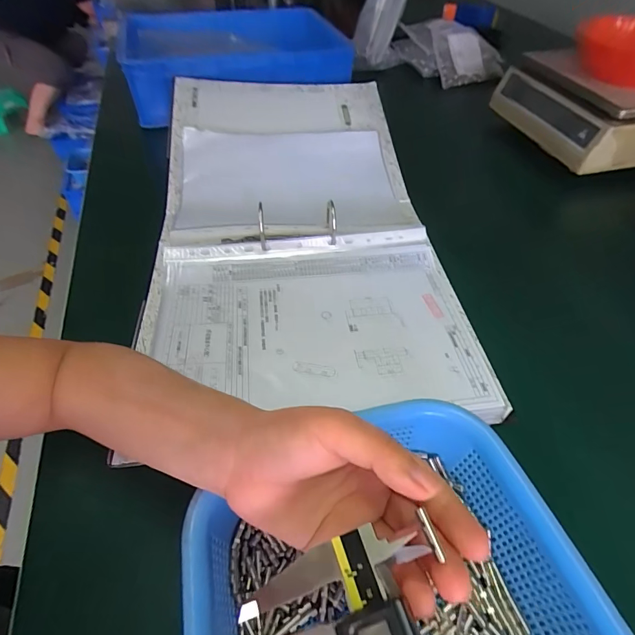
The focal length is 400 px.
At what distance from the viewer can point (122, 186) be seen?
1.978ft

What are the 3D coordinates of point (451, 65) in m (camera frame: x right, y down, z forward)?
(0.276, -0.518, 0.817)

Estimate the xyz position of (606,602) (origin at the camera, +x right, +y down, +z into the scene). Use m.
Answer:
(0.154, 0.151, 0.211)

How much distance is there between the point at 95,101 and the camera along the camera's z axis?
1615 mm

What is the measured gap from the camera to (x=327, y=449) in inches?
7.27

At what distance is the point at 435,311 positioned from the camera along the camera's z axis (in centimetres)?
41.3

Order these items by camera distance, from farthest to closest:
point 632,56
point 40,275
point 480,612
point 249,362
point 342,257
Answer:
point 40,275 > point 632,56 > point 342,257 > point 249,362 > point 480,612

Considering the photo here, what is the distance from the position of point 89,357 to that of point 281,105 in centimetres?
49.9

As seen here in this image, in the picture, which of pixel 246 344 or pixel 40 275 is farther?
pixel 40 275

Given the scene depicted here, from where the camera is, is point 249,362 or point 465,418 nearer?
point 465,418

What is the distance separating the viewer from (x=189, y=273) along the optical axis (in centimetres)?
42.7

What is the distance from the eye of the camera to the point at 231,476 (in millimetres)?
206

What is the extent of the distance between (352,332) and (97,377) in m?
0.223

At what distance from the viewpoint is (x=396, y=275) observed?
0.450 meters

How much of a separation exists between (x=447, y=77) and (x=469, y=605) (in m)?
0.914

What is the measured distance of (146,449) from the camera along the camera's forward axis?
0.803ft

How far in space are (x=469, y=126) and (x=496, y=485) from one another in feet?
2.399

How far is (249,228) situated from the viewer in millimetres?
471

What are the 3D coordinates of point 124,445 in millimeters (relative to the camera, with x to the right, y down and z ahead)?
(-129, 86, 266)

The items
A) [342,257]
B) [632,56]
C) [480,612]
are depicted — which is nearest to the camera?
[480,612]

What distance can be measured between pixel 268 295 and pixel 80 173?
1172 mm

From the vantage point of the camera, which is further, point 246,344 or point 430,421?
point 246,344

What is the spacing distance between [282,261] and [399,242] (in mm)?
140
